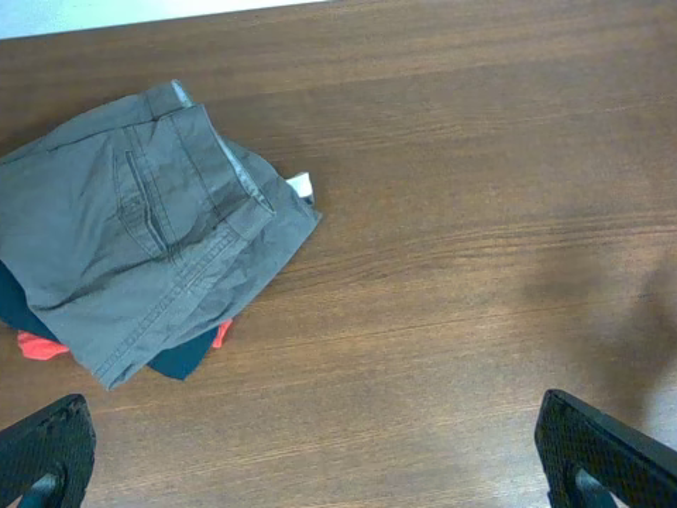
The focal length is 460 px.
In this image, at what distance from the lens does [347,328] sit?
1.689 feet

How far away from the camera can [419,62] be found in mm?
633

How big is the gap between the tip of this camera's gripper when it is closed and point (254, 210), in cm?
34.3

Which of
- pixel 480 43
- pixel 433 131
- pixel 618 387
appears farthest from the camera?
pixel 480 43

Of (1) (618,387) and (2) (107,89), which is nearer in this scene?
(1) (618,387)

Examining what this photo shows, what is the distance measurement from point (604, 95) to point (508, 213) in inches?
9.20

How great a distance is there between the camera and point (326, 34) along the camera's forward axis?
0.641 metres

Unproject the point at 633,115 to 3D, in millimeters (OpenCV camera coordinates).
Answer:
(394, -186, 624)

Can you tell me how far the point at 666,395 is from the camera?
0.510m

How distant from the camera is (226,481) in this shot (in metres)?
0.459

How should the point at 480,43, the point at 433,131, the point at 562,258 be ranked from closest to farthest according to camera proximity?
the point at 562,258
the point at 433,131
the point at 480,43

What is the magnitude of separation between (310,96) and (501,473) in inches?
19.64

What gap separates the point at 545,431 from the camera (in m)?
0.095

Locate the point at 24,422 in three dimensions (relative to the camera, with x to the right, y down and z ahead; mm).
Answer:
(-54, 29, 76)

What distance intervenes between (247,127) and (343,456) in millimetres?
409

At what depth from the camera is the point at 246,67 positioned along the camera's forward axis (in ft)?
2.028

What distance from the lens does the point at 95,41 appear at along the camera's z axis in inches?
24.41

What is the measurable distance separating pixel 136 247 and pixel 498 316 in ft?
1.294

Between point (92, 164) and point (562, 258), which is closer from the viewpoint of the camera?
point (92, 164)

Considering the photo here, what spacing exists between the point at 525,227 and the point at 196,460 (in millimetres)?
457

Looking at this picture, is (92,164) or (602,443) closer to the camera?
(602,443)

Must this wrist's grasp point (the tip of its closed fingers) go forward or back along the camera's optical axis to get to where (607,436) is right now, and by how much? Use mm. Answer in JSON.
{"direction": "back", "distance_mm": 20}

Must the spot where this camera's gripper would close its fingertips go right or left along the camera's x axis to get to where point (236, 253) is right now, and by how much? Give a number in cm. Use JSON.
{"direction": "left", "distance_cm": 9.1}

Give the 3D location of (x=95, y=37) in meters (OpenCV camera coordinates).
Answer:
(-0.341, -0.304, 0.622)

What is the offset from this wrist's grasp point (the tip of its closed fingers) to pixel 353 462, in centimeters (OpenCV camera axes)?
(2.0, 18.1, 37.7)

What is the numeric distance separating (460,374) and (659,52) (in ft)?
1.786

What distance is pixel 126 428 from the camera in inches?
18.47
